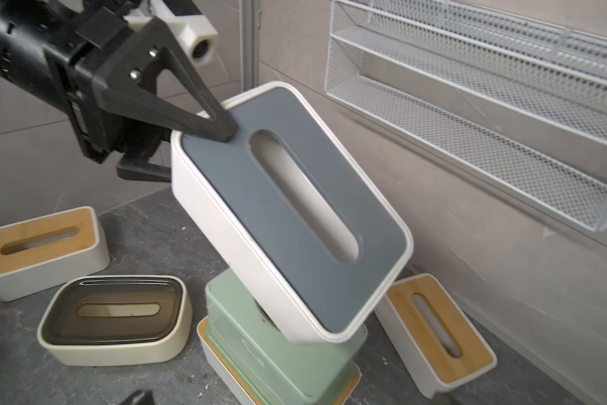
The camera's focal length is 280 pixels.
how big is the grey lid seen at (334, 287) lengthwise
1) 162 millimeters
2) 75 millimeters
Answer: 1
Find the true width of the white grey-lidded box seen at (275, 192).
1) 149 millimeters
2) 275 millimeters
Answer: 1
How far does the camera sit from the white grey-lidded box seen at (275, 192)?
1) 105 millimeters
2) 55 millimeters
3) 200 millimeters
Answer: 3
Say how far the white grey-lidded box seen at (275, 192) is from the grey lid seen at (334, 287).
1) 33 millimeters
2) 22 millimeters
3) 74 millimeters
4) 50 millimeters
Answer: 3
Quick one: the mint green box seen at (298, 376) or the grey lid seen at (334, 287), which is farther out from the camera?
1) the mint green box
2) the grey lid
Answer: 1
